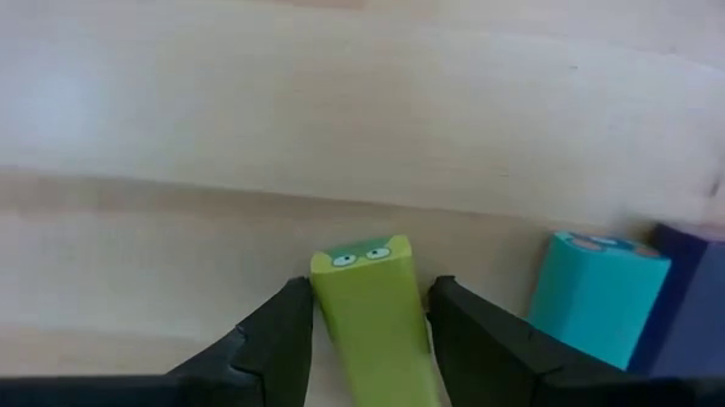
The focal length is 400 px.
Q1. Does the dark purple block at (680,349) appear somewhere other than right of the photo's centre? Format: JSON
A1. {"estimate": "no"}

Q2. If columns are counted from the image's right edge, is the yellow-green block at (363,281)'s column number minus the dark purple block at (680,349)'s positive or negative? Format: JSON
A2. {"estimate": "positive"}

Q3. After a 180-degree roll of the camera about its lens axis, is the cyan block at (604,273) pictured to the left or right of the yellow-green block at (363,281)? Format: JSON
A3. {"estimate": "left"}

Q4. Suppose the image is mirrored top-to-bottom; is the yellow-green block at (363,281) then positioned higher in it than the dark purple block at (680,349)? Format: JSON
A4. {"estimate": "no"}

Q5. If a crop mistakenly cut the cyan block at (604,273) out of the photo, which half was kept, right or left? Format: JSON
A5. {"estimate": "left"}

